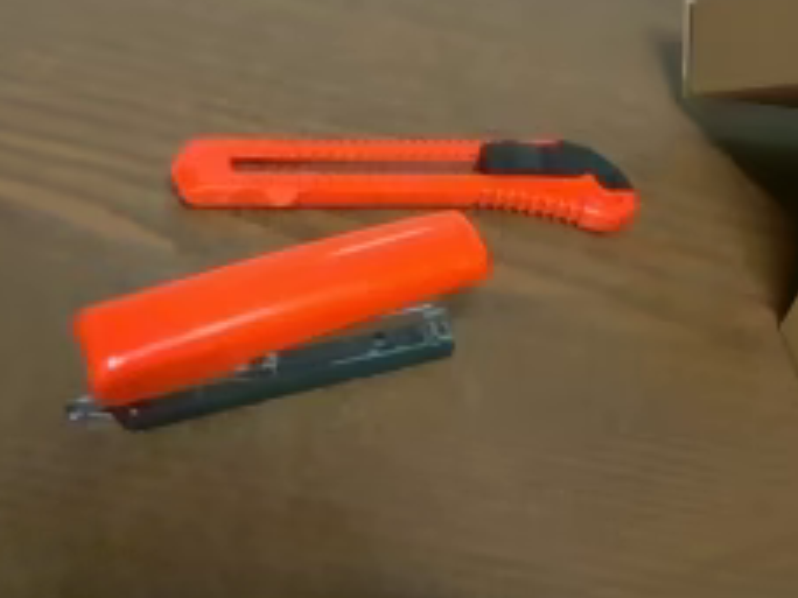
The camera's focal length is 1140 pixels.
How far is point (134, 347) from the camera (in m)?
0.26
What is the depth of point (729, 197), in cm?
39.7
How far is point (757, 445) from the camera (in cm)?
31.3
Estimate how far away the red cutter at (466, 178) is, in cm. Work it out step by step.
Actual size ≈ 14.5 cm
Opposite edges: (177, 161), (631, 188)
Size in the image = sqrt((631 - 177)^2 + (188 - 161)^2) = 455 px
Depth = focal length * actual size / size in the image = 1140 * 14.5 / 455 = 36.3 cm
